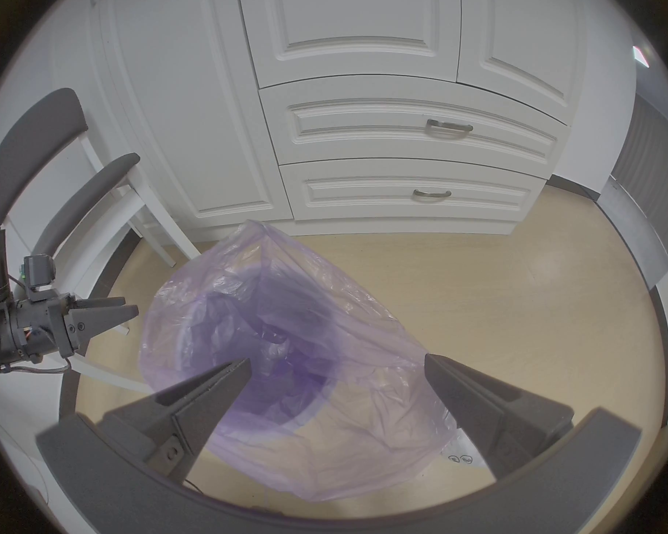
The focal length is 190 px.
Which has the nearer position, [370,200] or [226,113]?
[226,113]

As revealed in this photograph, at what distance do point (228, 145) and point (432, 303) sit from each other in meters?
0.65

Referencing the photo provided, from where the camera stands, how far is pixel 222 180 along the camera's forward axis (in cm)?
45.0

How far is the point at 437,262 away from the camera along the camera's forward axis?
0.53 metres

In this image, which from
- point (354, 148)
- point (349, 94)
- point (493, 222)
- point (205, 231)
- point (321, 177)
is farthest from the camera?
point (205, 231)

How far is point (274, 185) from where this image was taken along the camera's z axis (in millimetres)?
469

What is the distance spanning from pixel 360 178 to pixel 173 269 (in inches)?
30.35

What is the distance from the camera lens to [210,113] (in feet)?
0.98

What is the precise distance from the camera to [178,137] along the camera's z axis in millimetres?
332

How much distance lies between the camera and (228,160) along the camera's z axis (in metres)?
0.40

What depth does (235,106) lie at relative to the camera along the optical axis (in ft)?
0.97

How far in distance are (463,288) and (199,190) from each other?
2.699 feet

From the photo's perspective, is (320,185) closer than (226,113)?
No

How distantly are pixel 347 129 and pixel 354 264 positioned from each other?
0.35 metres

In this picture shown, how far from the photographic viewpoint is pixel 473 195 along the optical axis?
439 millimetres

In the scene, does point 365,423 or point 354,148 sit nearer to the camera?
point 365,423

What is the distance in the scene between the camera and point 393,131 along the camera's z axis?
339 millimetres

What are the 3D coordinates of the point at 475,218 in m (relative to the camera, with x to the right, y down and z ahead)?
(0.458, -0.156, 0.515)

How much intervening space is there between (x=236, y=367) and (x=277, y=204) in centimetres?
51.4

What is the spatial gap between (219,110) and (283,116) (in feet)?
0.50

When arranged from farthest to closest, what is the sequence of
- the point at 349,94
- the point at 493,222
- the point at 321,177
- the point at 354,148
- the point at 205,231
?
the point at 205,231 → the point at 493,222 → the point at 321,177 → the point at 354,148 → the point at 349,94

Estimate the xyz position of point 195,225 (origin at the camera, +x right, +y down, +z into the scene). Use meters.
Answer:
(-0.509, -0.152, 0.590)

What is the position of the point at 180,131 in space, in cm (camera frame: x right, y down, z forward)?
(-38.0, -33.7, 32.0)
